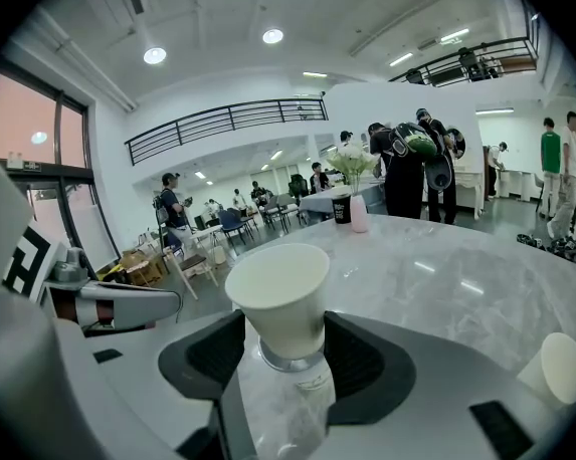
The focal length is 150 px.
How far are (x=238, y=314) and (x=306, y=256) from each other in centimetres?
5.6

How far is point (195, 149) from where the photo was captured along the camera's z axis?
3388mm

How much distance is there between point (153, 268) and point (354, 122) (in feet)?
18.749

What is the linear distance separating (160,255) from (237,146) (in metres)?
3.265

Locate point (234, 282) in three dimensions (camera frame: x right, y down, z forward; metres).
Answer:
(-0.033, 0.033, 0.089)

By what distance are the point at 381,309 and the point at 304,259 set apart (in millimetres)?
206

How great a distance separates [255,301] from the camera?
0.072 metres

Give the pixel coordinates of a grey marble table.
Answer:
[461, 280]

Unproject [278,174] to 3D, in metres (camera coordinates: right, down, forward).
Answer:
(-0.324, -2.051, 5.425)

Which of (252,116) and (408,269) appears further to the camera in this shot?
(252,116)

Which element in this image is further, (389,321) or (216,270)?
(216,270)

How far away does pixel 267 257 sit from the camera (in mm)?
102

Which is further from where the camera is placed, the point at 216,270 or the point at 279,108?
the point at 279,108

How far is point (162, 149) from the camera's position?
3138 millimetres

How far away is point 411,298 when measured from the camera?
0.199m

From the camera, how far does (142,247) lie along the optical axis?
2506 millimetres

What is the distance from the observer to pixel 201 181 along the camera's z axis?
4.740 meters

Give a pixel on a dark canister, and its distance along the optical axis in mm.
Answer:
(341, 210), 616 mm

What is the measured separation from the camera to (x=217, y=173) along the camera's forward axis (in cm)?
481.5

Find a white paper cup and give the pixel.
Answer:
(278, 293)
